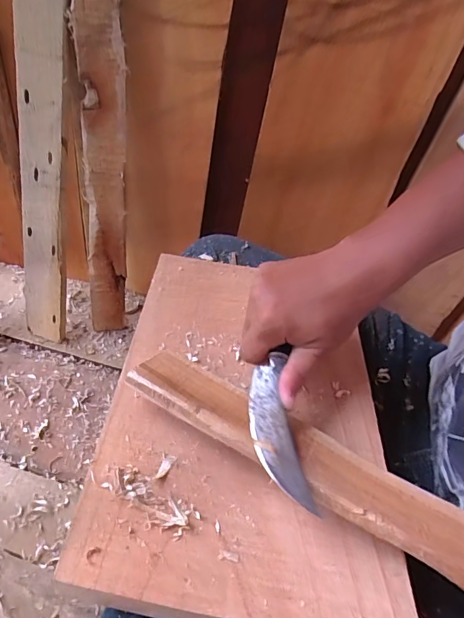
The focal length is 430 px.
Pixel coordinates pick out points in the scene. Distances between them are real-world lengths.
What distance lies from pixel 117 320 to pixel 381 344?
1.215 feet

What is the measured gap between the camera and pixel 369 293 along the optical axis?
1.122ft

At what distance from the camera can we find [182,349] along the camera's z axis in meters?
0.369

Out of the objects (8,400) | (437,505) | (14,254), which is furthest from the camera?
(14,254)

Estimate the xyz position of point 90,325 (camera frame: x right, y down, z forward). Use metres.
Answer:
(-0.227, 0.028, 0.643)

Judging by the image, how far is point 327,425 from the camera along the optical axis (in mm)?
335

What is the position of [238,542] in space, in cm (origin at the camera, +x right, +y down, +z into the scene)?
(0.2, 14.5, 25.9)

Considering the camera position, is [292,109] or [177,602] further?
[292,109]

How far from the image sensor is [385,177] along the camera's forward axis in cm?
54.7

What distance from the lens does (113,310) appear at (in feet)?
2.047

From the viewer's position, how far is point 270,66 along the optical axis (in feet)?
1.697

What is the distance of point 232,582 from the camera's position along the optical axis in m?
0.242

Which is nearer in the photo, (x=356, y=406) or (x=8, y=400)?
(x=356, y=406)

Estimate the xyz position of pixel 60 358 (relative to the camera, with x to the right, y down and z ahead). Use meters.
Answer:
(-0.258, 0.075, 0.598)

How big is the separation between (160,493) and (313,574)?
10.2 centimetres

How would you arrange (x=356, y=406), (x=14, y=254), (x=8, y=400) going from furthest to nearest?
(x=14, y=254) → (x=8, y=400) → (x=356, y=406)

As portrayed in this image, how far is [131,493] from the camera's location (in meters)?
0.265

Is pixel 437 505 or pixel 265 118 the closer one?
pixel 437 505

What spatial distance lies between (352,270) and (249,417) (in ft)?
0.457

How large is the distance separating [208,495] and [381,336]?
0.282 m

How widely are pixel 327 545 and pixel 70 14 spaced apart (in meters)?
0.501

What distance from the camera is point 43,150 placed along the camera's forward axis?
1.558 feet

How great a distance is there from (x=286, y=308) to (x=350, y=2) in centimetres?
31.7
